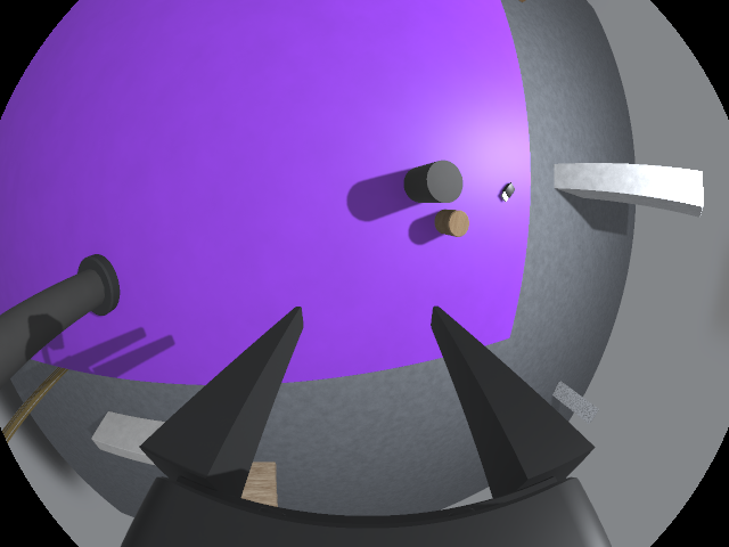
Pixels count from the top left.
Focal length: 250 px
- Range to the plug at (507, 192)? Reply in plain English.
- 33.6 cm from the camera.
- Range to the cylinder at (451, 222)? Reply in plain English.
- 29.1 cm from the camera.
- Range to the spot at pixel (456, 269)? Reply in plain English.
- 35.3 cm from the camera.
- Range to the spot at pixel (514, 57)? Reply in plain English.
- 28.0 cm from the camera.
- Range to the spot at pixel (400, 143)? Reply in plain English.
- 28.3 cm from the camera.
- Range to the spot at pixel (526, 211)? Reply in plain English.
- 36.6 cm from the camera.
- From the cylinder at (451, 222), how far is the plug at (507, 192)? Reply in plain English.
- About 14.6 cm.
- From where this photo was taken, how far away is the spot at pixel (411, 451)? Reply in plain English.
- Its depth is about 171.1 cm.
